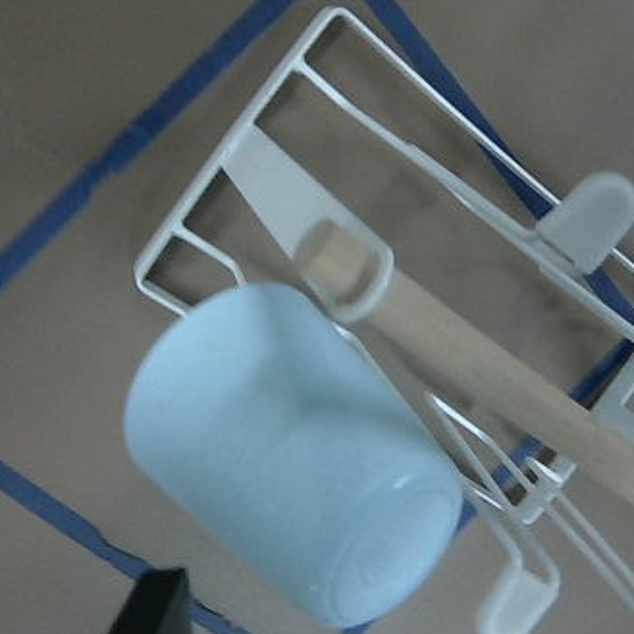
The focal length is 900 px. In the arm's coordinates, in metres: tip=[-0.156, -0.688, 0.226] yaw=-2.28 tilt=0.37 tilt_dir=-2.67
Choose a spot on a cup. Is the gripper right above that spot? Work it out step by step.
Cup: pixel (264, 424)
Spot straight below the gripper: (349, 434)
Offset right in the picture ≈ -0.019 m
Offset up in the picture ≈ 0.001 m
Picture right, in the arm's axes = (cos(yaw), sin(yaw)) = (cos(-2.28), sin(-2.28)) = (-0.651, -0.759)
Picture up, in the arm's axes = (-sin(yaw), cos(yaw)) = (0.759, -0.651)
Move = offset right × picture right + offset up × picture up = -0.019 × (-0.651, -0.759) + 0.001 × (0.759, -0.651) = (0.013, 0.014) m
Target = tip + move = (-0.156, -0.688) + (0.013, 0.014) = (-0.143, -0.674) m
Length of the move = √(0.013² + 0.014²) = 0.019 m
Lined up (within 0.02 m)? 0.019 < 0.02, so yes
